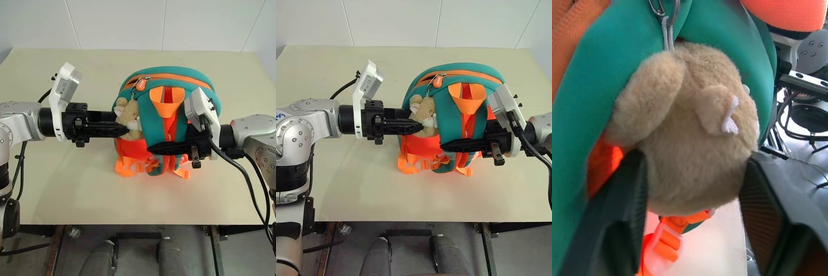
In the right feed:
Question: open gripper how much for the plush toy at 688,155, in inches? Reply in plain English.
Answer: The plush toy at 688,155 measures 2.0 in across.

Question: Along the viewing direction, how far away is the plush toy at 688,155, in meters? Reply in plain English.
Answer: From where the picture was taken, the plush toy at 688,155 is about 0.086 m away.

